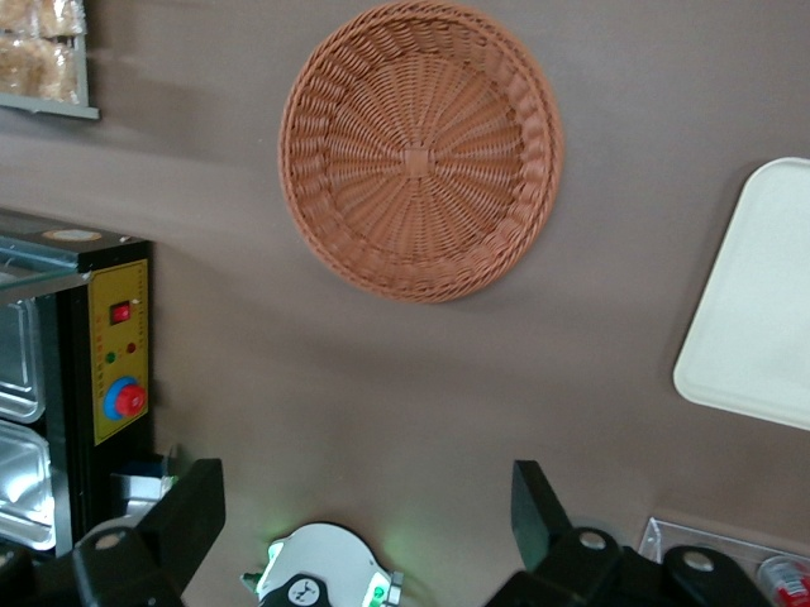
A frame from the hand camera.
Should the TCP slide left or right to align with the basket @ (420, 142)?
Right
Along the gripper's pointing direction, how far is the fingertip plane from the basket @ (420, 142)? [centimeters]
Roughly 40.0cm
